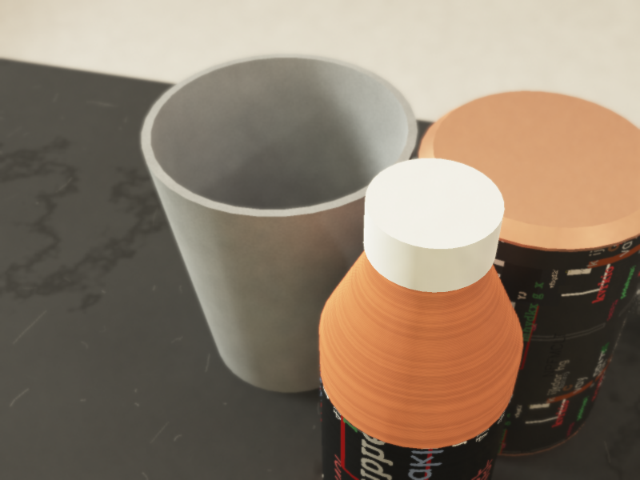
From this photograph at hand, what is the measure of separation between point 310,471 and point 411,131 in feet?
0.409

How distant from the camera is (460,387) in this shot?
185 mm

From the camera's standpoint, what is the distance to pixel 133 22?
2.005m

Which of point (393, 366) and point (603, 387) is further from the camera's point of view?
point (603, 387)

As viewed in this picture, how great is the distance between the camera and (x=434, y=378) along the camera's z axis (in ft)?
0.602

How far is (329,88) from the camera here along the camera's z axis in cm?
29.6

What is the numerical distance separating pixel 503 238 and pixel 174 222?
0.104m

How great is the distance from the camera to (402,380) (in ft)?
0.606

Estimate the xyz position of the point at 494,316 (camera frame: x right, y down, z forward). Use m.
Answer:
(0.040, 0.018, 0.186)

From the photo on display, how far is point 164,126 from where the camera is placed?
0.899 ft

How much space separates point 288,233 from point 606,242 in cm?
8.8

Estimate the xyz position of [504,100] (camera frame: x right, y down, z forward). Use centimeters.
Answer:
(5.9, -4.5, 25.9)

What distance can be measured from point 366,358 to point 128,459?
5.54 inches

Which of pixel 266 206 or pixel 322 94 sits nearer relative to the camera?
pixel 322 94

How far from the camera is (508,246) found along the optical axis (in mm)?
219

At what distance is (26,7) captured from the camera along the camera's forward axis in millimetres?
2071

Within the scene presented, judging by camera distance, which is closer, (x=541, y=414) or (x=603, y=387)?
(x=541, y=414)

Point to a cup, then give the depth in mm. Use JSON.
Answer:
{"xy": [273, 162], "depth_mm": 318}
